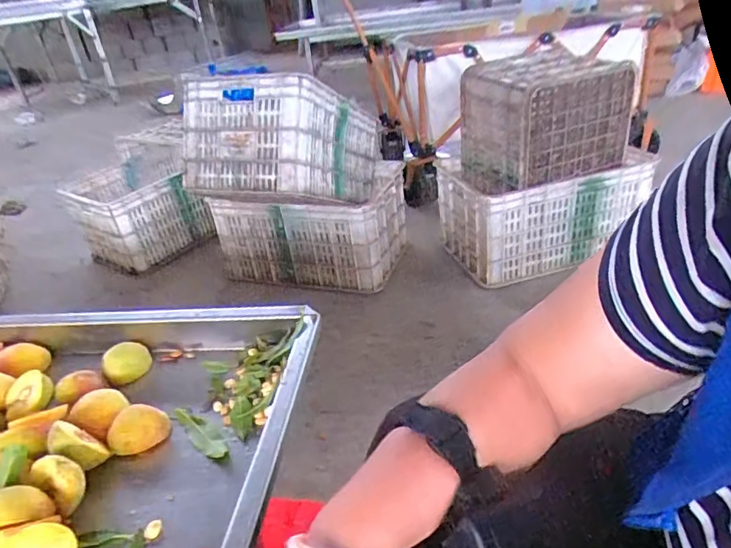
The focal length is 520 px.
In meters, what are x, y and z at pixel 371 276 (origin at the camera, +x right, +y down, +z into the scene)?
(0.018, 0.007, 1.514)

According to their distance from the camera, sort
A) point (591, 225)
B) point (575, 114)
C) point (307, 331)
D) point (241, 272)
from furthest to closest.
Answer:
point (241, 272) > point (591, 225) > point (575, 114) > point (307, 331)

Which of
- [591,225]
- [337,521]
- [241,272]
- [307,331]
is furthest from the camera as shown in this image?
[241,272]

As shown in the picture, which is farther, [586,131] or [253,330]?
[586,131]

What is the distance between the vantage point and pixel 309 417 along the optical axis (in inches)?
42.61

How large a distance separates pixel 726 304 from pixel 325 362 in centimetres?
107.6

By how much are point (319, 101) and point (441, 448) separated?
1078 mm

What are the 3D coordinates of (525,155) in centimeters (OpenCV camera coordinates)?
(40.4, -30.0, 131.6)

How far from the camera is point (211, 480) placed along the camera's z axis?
1.665 feet

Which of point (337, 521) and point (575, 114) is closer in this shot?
point (337, 521)

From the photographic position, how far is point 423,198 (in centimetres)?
192.2

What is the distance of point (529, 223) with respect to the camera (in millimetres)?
1406

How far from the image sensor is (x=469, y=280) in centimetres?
156.6

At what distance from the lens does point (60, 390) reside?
62.1 cm

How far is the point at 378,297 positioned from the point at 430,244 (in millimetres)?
269

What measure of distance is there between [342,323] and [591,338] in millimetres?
1137

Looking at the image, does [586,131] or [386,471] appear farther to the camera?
[586,131]

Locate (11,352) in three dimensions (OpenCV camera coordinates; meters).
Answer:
(-0.479, 0.106, 0.706)

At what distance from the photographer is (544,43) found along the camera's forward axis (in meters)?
1.795

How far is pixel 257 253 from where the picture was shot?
1618mm

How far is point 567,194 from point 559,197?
3.2 centimetres

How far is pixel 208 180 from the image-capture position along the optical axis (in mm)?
1297

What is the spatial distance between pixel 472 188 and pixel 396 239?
295mm
